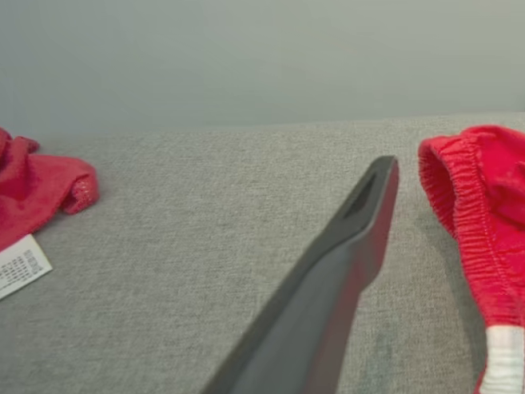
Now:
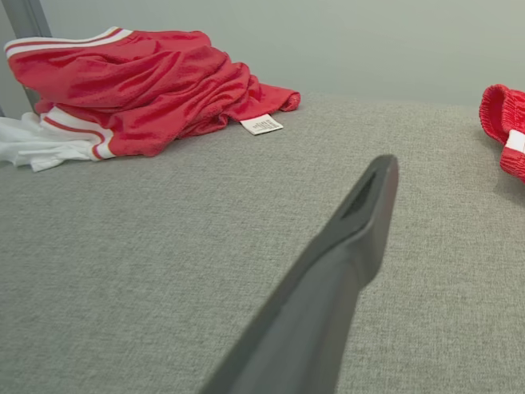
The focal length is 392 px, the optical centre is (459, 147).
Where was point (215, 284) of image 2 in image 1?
out of view
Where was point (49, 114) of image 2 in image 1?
out of view
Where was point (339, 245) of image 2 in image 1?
on the gripper
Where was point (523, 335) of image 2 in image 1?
out of view
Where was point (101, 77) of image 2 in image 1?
out of view
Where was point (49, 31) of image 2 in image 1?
out of view
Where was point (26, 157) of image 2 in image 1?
out of view
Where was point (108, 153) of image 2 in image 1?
out of view
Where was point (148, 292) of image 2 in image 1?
out of view
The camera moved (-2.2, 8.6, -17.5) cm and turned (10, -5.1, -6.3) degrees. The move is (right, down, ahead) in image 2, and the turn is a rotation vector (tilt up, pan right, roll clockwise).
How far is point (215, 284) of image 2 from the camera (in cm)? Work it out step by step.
Match in image 1: out of view, so can't triangulate
Depth by eye: about 21.2 cm
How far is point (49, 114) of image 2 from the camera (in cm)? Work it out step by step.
Match in image 1: out of view, so can't triangulate
Depth by eye: about 29.1 cm
